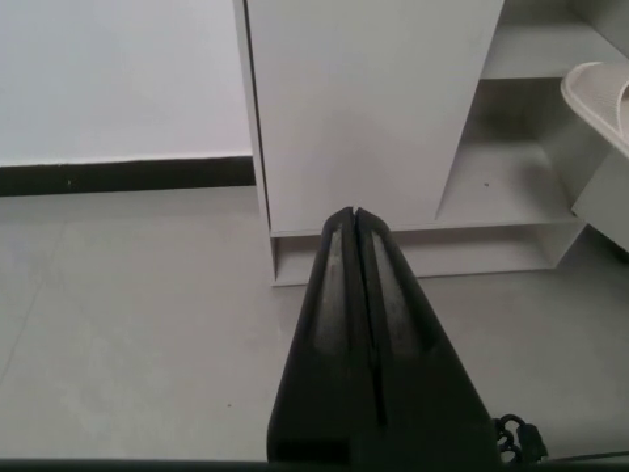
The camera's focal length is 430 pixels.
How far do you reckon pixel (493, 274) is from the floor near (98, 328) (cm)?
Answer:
60.8 centimeters
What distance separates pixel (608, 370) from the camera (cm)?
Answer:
59.0 centimeters
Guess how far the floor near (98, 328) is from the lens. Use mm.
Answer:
611 millimeters
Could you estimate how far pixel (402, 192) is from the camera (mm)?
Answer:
528 millimeters
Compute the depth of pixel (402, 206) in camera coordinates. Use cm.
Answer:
54.6 centimeters
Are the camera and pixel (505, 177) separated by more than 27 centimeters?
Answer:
yes
